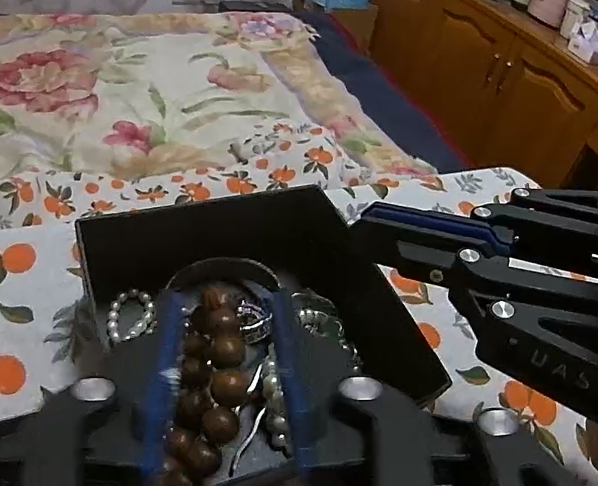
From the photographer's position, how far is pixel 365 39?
1803 millimetres

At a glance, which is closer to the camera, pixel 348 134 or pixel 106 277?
pixel 106 277

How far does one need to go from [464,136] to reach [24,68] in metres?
1.415

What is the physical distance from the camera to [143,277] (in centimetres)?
22.3

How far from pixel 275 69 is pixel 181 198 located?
0.579 metres

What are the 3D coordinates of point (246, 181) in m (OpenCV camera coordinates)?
(-0.081, -0.094, 0.696)

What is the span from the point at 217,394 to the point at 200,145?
0.668 meters

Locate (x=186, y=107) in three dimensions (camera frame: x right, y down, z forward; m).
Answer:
(-0.224, -0.273, 0.874)

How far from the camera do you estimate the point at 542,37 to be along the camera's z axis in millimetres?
1232

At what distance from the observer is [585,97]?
1.117 meters

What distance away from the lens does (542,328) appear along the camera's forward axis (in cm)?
11.6

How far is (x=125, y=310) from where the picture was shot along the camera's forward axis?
219 mm

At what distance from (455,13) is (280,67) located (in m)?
0.812

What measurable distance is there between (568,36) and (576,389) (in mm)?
1679

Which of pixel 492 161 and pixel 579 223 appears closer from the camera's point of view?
pixel 579 223

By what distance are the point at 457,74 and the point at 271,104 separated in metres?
0.898

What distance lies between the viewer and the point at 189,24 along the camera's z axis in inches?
45.24

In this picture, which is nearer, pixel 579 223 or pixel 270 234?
pixel 579 223

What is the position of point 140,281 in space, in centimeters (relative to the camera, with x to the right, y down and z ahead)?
(-8.1, 2.1, 22.4)

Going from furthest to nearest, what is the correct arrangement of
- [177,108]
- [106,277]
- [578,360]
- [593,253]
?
[177,108]
[106,277]
[593,253]
[578,360]

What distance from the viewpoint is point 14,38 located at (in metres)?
0.904

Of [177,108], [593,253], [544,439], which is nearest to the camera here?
[593,253]

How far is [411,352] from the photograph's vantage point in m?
0.199
